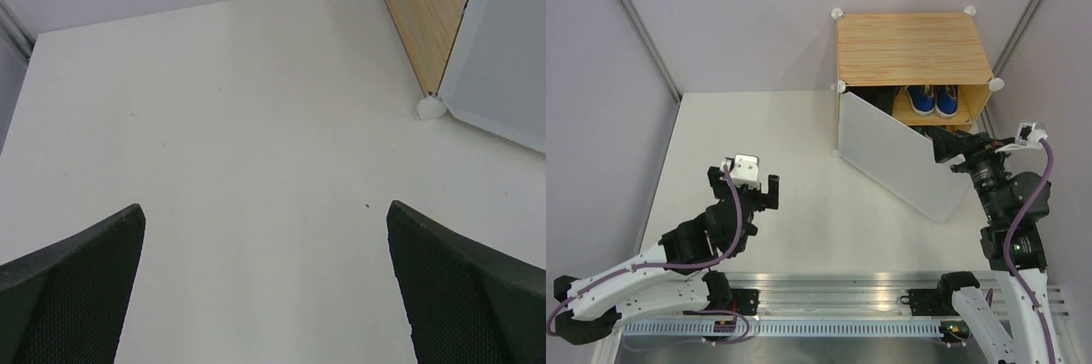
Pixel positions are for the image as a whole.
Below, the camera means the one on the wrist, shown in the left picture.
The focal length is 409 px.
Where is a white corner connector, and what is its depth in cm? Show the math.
Position in the image: (431, 107)
Endpoints: (418, 114), (442, 101)
Span in pixels = sqrt((442 - 418)^2 + (114 - 101)^2) = 27 px
True span: about 3.3 cm
Distance = focal length * true span / span in pixels = 409 * 3.3 / 27 = 50.0 cm
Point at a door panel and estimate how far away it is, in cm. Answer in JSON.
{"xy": [542, 34], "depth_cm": 35.7}
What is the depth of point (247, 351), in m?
0.402
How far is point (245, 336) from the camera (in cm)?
41.0
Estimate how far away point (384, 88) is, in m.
0.557
